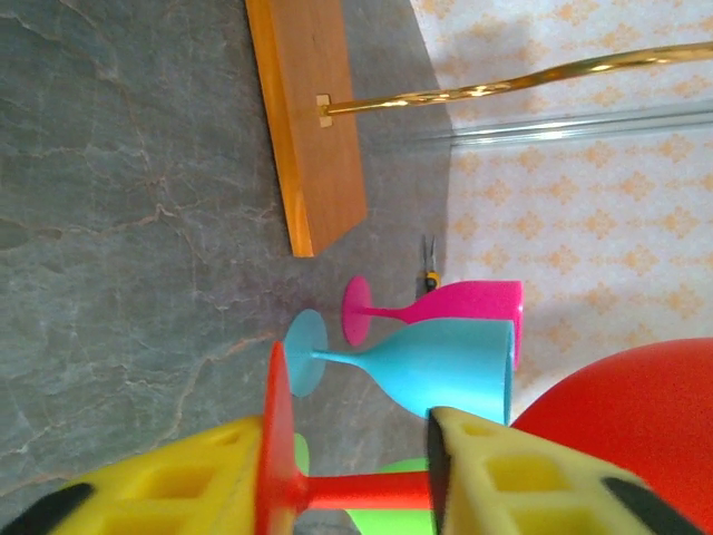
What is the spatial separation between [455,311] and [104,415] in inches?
11.57

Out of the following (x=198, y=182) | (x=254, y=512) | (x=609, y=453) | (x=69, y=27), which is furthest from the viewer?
(x=198, y=182)

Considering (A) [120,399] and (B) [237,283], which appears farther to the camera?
(B) [237,283]

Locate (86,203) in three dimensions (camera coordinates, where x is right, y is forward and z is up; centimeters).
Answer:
(-11.9, 19.5, 2.9)

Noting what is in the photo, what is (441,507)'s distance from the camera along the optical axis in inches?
3.18

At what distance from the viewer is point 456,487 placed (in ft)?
0.221

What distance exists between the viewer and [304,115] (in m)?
0.327

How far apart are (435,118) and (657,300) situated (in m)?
0.499

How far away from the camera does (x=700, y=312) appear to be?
0.721m

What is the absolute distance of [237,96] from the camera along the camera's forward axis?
28.8 centimetres

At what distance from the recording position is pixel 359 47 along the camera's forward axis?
18.46 inches

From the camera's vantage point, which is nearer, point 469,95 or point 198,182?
point 198,182

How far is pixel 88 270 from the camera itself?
19.7cm

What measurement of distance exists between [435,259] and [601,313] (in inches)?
12.47

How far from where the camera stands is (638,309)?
0.756 m

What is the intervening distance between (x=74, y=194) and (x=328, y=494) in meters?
0.167

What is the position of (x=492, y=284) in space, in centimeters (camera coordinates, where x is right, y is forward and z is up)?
(13.2, 40.9, -1.5)

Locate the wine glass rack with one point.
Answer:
(318,124)
